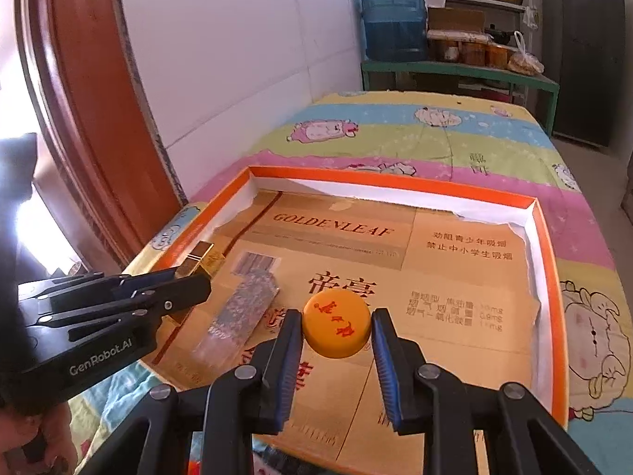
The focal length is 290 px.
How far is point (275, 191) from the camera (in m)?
0.314
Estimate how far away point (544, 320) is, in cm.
14.9
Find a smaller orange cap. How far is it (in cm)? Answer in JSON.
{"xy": [337, 324], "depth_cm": 11.0}
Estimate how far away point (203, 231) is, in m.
0.253
